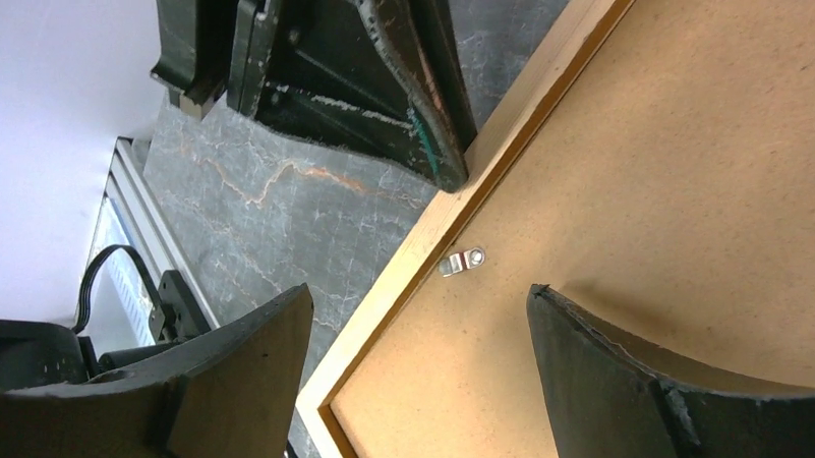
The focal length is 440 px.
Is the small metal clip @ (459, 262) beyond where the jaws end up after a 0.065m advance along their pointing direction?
No

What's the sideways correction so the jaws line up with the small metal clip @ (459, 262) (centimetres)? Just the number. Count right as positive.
1.7

